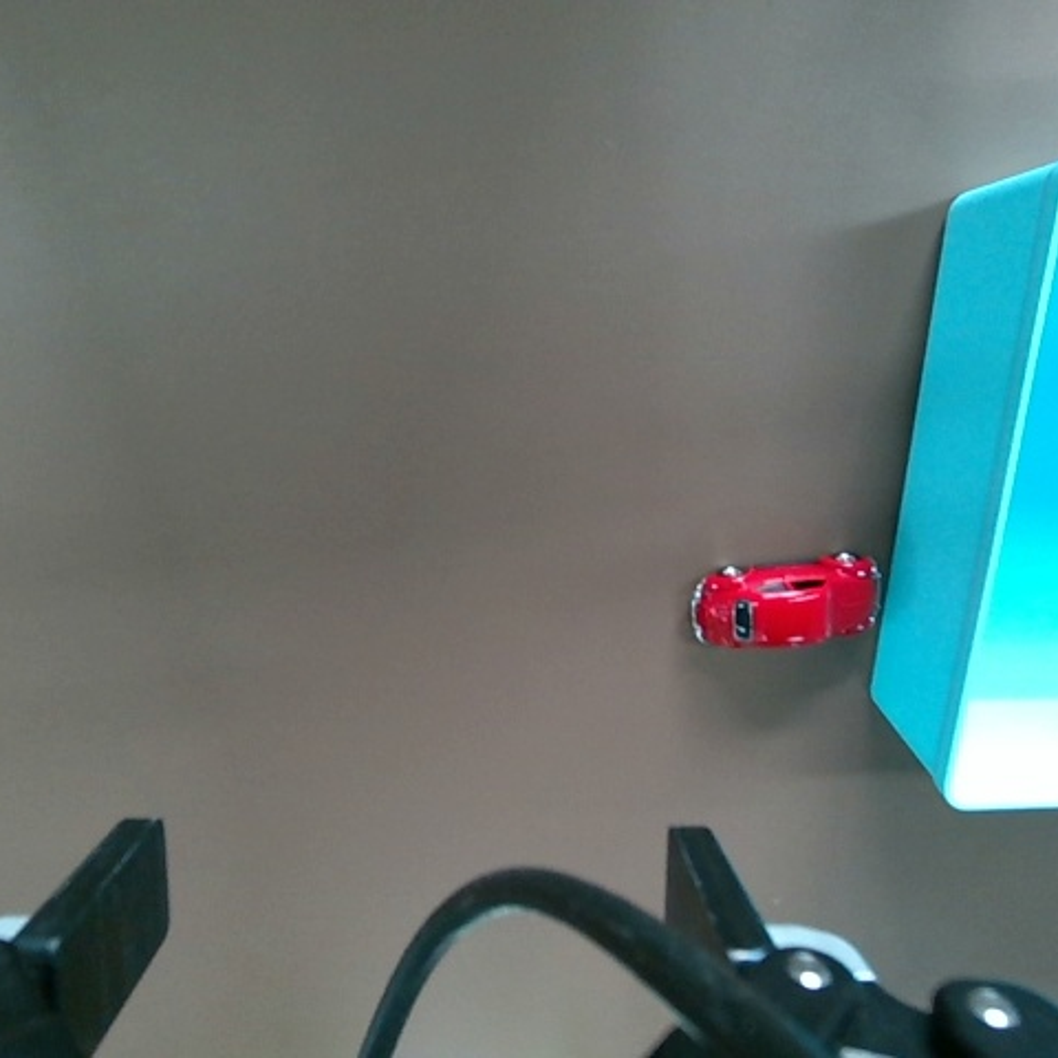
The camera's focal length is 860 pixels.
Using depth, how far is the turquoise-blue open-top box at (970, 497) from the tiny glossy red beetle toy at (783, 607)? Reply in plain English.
Estimated: 8.9 cm.
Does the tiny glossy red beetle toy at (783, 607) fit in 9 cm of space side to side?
Yes
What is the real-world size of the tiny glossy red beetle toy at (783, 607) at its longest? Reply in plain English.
About 8.7 cm, I think.
